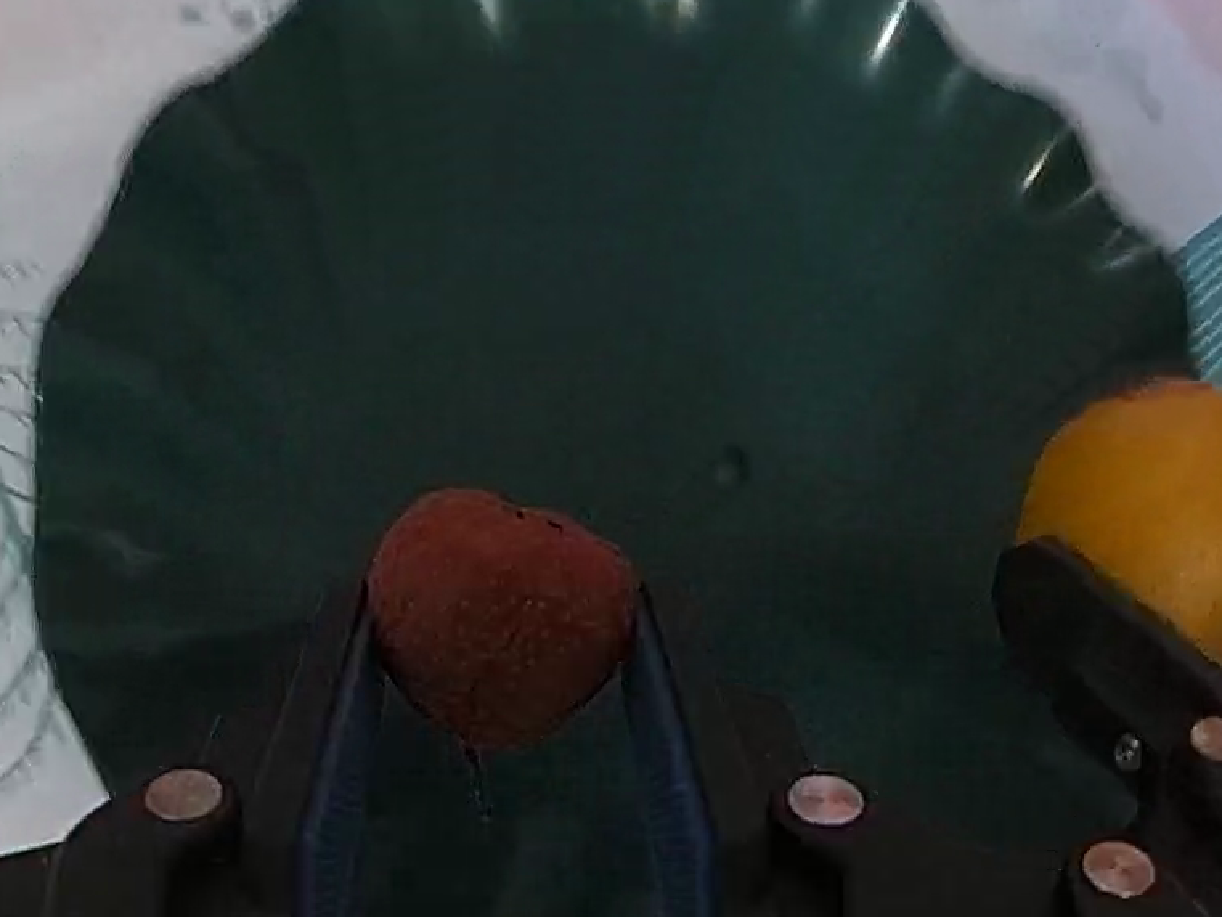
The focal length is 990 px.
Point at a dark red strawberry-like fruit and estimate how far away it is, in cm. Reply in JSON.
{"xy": [505, 619], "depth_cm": 10.5}
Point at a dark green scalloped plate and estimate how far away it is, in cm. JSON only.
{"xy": [652, 174], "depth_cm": 19.9}
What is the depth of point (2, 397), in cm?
17.3
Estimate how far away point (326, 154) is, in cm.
18.2
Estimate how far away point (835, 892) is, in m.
0.067
